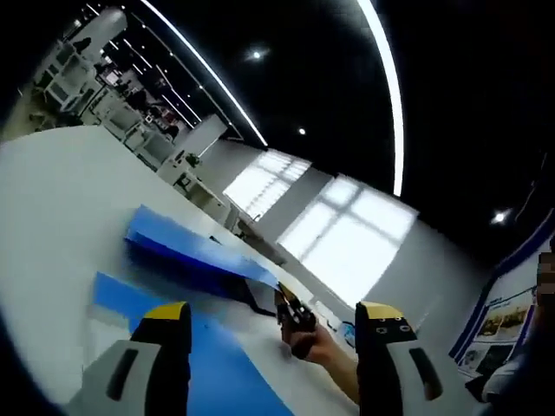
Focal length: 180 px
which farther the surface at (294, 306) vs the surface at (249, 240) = surface at (249, 240)
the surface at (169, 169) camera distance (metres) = 2.60
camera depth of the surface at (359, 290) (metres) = 2.15
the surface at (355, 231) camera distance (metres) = 2.61
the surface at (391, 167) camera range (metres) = 2.33
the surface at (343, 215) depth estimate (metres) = 2.85
